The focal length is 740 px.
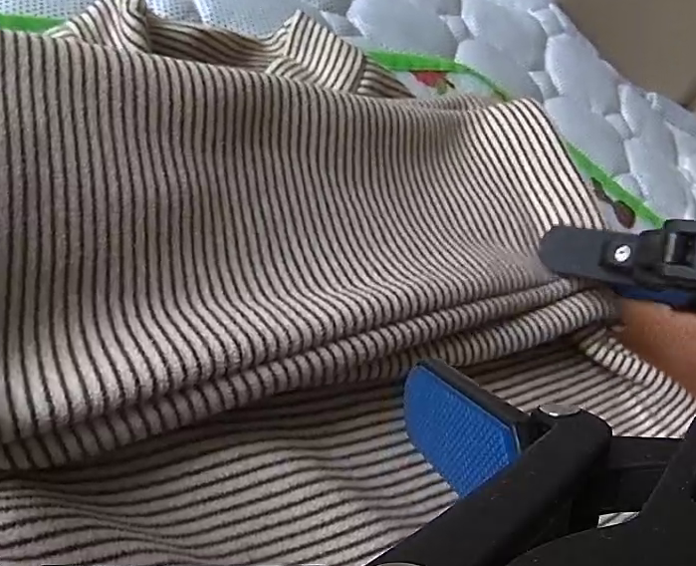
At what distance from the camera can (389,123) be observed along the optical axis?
0.926 ft

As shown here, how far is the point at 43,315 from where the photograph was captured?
0.542 ft

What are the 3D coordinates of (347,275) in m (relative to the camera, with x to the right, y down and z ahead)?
(0.000, -0.002, 0.235)

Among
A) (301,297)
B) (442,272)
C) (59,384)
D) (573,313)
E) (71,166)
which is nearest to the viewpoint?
(59,384)

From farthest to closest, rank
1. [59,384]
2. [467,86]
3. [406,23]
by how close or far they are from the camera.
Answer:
[406,23]
[467,86]
[59,384]

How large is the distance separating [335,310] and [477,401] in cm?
9.2

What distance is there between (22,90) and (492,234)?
18.3cm

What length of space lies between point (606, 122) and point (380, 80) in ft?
0.834

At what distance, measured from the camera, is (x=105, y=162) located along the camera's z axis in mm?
190

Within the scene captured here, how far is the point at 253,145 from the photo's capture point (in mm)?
232

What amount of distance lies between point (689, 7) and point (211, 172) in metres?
0.519

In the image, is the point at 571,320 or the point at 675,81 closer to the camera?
the point at 571,320

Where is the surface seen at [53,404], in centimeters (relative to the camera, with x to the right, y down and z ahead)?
(-6.2, 2.7, 15.1)

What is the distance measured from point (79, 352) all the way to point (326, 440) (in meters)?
0.077

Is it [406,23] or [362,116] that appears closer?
[362,116]

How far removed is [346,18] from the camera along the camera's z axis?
1.331 feet

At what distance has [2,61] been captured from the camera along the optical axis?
17.6 centimetres

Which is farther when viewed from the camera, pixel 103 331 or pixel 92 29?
pixel 92 29

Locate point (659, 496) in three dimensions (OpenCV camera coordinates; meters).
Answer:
(0.038, 0.026, 0.081)

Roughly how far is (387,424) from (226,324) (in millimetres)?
63

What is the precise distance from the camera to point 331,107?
25.9cm

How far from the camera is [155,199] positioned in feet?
0.653

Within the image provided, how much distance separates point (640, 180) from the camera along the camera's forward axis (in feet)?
1.561
